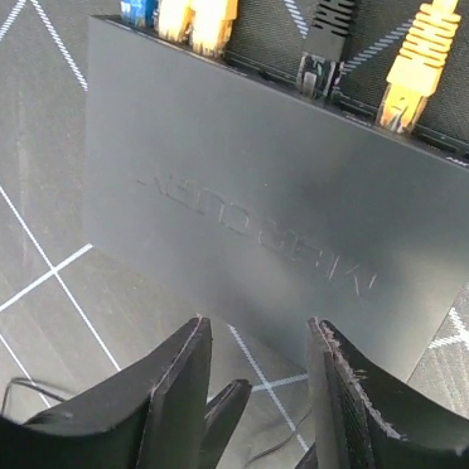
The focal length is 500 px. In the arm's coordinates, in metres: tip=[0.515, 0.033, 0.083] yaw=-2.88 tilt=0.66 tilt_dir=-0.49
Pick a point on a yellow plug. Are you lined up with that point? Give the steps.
Yellow plug: at (414, 76)
Going straight down, the gripper lands at: (311, 277)
Offset right in the image ≈ 0.027 m
Offset up in the image ≈ 0.070 m
Image right, in the arm's axes = (cos(yaw), sin(yaw)) = (cos(-2.88), sin(-2.88)) = (-0.966, -0.259)
Image up, in the arm's axes = (-sin(yaw), cos(yaw)) = (0.259, -0.966)
Move = offset right * image right + offset up * image up = 0.027 * (-0.966, -0.259) + 0.070 * (0.259, -0.966) = (-0.008, -0.075) m
Target = tip + move = (0.515, 0.033) + (-0.008, -0.075) = (0.507, -0.042) m
Distance to move = sqrt((-0.008)^2 + (-0.075)^2) = 0.075 m
Lined up (within 0.02 m)? 0.075 >= 0.02, so no
